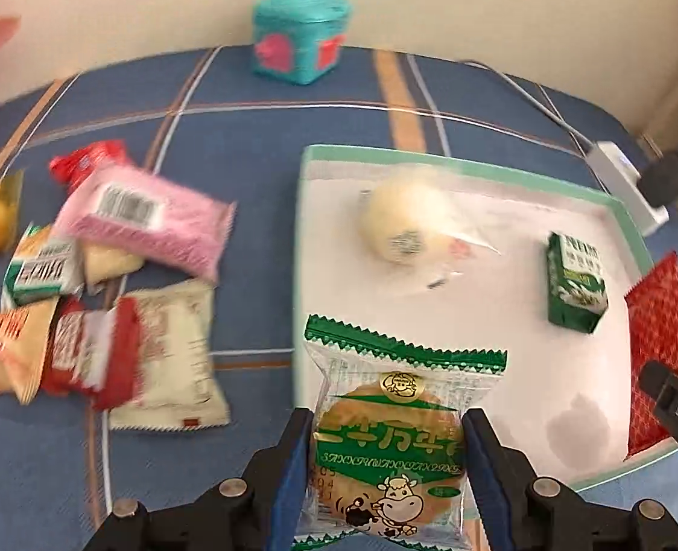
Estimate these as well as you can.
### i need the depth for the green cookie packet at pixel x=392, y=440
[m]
0.094 m

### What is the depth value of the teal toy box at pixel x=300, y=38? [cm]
28.9 cm

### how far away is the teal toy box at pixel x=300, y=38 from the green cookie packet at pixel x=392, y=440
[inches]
13.1 in

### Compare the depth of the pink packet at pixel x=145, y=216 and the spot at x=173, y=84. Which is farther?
The spot at x=173, y=84

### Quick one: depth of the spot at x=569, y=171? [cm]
32.6 cm

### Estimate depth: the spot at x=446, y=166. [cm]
25.8 cm

